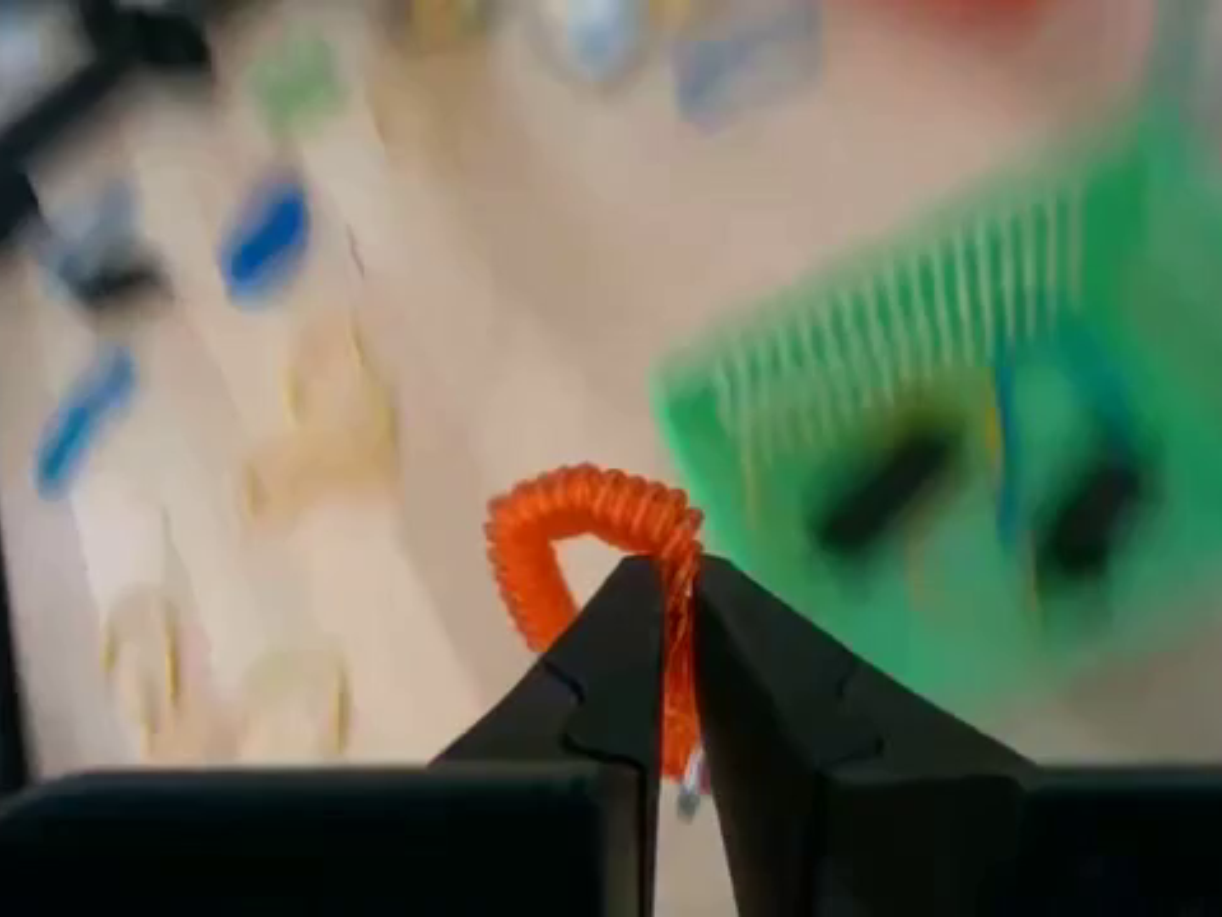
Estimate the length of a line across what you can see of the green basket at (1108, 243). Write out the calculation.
Real size ≈ 12.9 cm
Edge pixels: (929, 222), (1162, 638)
Size in pixels = √((1162 - 929)² + (638 - 222)²) = 477 px
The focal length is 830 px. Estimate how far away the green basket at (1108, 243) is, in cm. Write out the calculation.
Depth = focal length · real size / size in pixels = 830 · 12.9 / 477 = 22.4 cm
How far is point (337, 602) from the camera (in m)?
0.32
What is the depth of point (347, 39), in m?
0.48
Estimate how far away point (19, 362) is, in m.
0.47
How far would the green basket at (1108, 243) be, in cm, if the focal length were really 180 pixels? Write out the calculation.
Depth = focal length · real size / size in pixels = 180 · 12.9 / 477 = 4.9 cm
